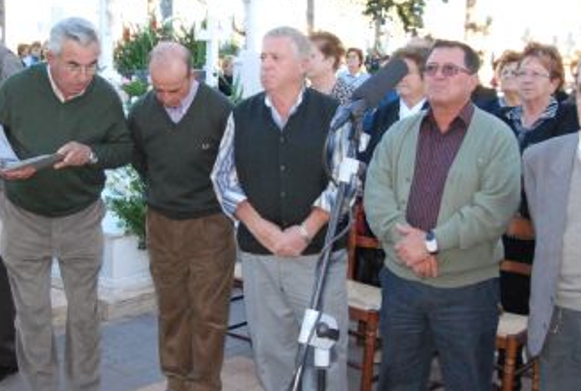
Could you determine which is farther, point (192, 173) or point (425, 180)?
point (192, 173)

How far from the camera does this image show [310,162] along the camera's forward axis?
383cm

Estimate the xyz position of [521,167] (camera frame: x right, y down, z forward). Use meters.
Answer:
(0.90, -0.11, 3.56)

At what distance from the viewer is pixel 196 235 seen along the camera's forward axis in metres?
4.27

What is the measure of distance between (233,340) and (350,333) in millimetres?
975

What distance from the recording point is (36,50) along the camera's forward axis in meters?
14.0

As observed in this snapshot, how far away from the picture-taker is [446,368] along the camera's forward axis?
11.8 ft

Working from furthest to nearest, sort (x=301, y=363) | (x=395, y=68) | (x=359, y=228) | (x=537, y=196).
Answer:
(x=359, y=228), (x=537, y=196), (x=395, y=68), (x=301, y=363)

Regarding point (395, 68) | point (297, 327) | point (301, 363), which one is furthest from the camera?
point (297, 327)

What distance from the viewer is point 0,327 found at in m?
4.75

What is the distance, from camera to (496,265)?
3576mm

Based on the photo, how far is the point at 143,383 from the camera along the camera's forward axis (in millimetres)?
4891

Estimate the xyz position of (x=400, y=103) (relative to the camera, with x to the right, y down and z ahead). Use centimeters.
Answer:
(70, -59, 583)

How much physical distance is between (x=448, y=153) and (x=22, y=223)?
202 centimetres

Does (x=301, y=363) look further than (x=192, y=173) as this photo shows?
No

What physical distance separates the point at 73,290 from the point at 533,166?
87.4 inches

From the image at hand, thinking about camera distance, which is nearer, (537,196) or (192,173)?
(537,196)

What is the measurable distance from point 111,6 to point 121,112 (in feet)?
17.2

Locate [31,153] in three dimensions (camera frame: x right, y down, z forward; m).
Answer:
(-1.19, -0.19, 4.07)

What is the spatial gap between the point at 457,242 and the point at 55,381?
2.20 meters

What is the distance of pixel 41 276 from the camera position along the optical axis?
4.29 metres

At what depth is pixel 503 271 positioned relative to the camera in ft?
14.6

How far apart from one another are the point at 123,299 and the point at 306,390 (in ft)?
7.13
